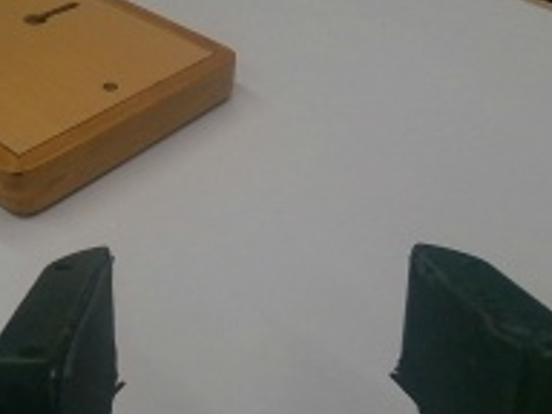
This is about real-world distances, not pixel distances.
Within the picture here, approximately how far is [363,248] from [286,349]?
2.22 inches

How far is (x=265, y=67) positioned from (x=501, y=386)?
260 millimetres

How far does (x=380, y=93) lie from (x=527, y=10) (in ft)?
0.512

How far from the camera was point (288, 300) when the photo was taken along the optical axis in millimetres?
208

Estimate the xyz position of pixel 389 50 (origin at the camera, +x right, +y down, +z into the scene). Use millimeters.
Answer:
(59, -83, 349)

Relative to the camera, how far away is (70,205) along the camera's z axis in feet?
0.735

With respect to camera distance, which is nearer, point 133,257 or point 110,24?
point 133,257

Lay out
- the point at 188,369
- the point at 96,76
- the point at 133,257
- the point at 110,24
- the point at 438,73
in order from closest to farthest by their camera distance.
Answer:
the point at 188,369 < the point at 133,257 < the point at 96,76 < the point at 110,24 < the point at 438,73

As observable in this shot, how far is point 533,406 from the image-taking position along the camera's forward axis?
73 mm

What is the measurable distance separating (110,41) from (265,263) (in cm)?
12.6

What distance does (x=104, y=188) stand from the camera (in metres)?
0.234

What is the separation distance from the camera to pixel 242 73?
0.312 meters

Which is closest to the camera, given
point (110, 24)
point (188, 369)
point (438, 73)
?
point (188, 369)

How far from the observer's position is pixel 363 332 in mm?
203

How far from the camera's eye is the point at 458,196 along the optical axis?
26.3 cm

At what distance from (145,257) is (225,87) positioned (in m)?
0.102

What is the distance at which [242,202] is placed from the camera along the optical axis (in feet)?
0.790

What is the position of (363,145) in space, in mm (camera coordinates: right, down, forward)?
(37, -26, 281)

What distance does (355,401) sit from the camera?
18.3 cm

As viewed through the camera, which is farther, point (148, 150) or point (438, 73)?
point (438, 73)

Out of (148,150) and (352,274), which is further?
(148,150)

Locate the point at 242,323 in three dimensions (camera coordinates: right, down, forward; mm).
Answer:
(-11, 37, 197)

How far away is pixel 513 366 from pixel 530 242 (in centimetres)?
18.8
